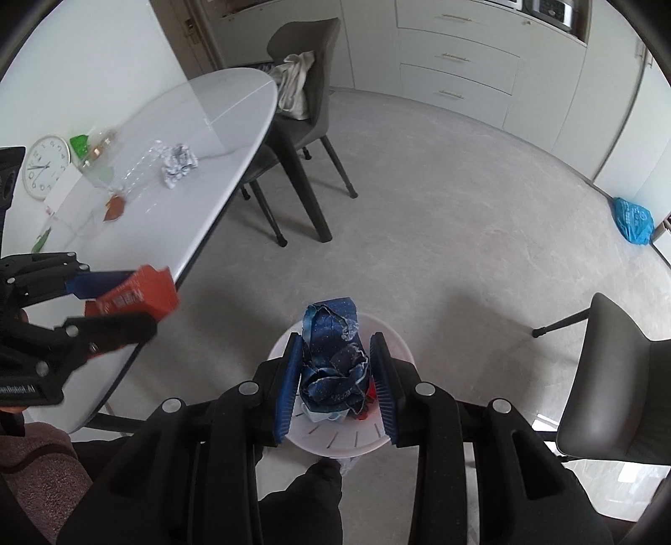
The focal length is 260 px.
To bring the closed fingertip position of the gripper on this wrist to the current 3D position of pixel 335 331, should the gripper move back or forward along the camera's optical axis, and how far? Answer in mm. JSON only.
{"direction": "back", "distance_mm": 24}

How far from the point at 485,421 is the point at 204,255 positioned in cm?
138.4

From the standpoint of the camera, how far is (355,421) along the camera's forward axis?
1.734 feet

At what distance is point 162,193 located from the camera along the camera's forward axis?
33.1 cm

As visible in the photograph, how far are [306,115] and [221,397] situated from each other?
3.371ft

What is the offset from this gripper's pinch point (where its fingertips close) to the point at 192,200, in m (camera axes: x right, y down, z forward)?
(-0.193, -0.139, 0.174)

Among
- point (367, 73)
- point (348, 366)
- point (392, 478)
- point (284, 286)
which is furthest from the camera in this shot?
point (367, 73)

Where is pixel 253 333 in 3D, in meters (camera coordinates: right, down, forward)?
(-0.330, 0.234, 1.007)

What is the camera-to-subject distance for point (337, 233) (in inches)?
45.33

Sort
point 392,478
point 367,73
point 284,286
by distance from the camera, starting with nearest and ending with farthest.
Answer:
point 392,478
point 284,286
point 367,73

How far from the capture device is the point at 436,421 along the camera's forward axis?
2.38 inches

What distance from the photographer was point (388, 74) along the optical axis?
1.449m

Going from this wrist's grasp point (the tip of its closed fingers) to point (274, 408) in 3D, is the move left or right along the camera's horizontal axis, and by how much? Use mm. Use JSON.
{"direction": "left", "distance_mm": 19}

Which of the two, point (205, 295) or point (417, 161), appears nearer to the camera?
point (205, 295)

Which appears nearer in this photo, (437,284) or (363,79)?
(437,284)

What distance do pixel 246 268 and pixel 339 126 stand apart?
1.122 meters

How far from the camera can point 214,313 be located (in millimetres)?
1072

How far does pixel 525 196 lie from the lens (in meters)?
1.094

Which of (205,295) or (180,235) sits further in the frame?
(205,295)

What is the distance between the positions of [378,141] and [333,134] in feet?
0.990

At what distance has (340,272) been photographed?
106.7cm

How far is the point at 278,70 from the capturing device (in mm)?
759

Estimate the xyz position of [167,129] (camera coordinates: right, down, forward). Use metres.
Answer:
(-0.412, -0.362, 0.464)

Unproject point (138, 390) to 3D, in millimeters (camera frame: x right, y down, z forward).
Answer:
(-1014, 590, 953)

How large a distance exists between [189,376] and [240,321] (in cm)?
35.9

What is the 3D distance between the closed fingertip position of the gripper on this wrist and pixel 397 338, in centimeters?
29.7

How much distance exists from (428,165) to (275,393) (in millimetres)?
1452
